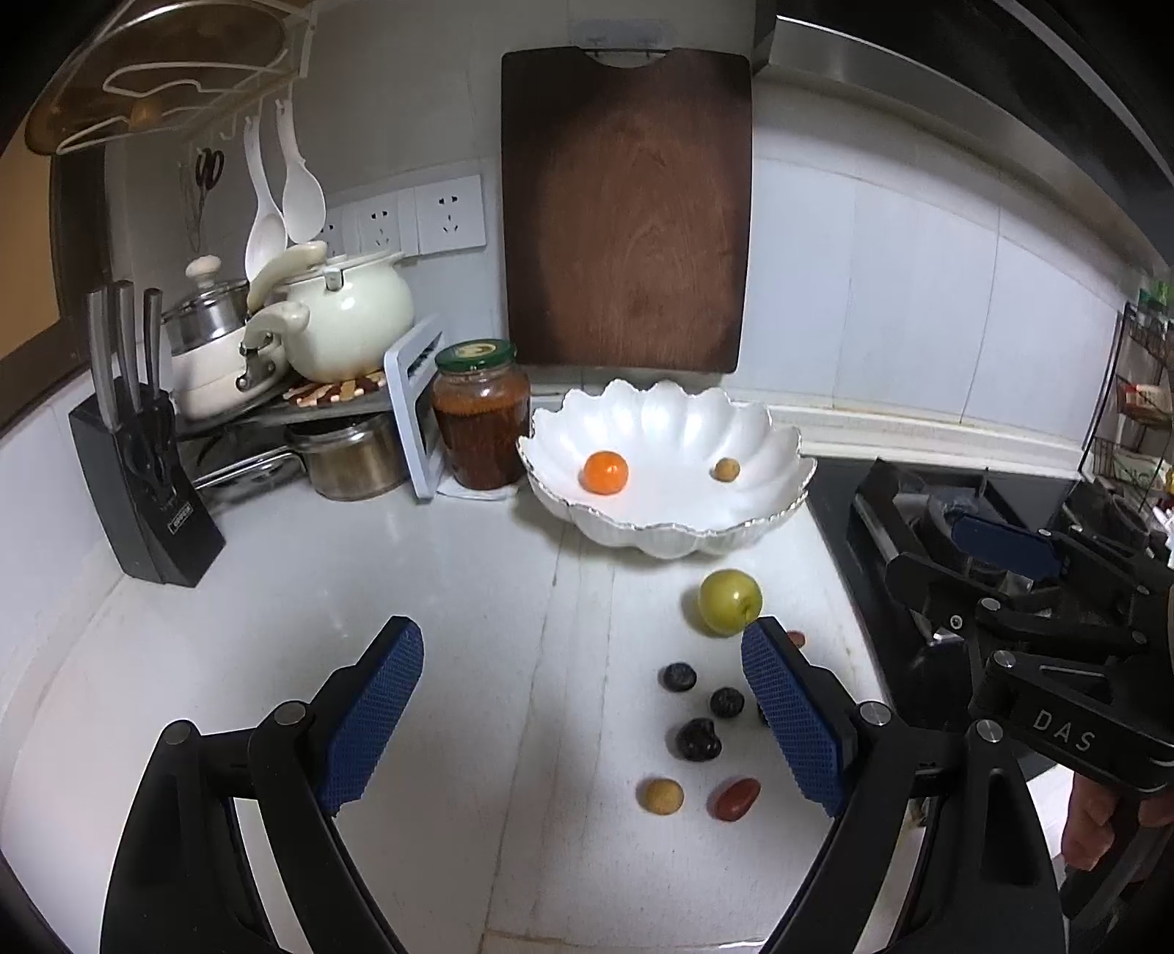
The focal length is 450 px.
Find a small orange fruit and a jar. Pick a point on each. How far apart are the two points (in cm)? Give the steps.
Small orange fruit: pixel (606, 472), depth ≈ 43.6 cm
Jar: pixel (481, 411), depth ≈ 41.4 cm
Difference in the image plane ≈ 13.1 cm
Depth difference = 43.6 - 41.4 = 2.2 cm
Straight-line distance = √(difference in the image plane² + depth difference²) = √(13.1² + 2.2²) = 13.3 cm
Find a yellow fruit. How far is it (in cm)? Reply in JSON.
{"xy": [659, 795], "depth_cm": 20.6}
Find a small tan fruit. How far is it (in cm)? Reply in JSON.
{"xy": [727, 470], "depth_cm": 45.4}
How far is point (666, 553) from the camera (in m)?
0.35
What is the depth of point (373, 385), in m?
0.41
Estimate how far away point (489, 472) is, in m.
0.46
